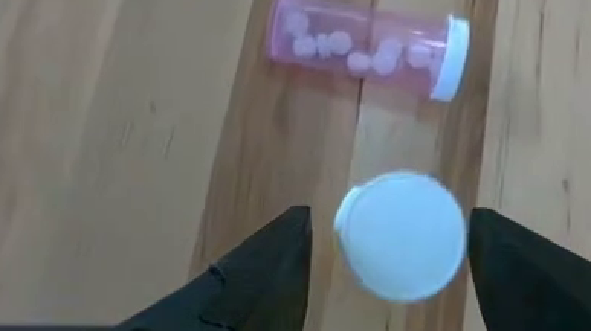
A curtain is raised over the photo from its bottom edge. Which of the white cap near (400, 224) or the pink medicine bottle near (345, 40) gets covered first? the white cap
To stretch a string straight from the camera to one object, which needs the shorter string, the pink medicine bottle near (345, 40) or the white cap near (400, 224)? the white cap
If the image were cropped to keep only x < width / 2, would the white cap near (400, 224) be cut out? yes
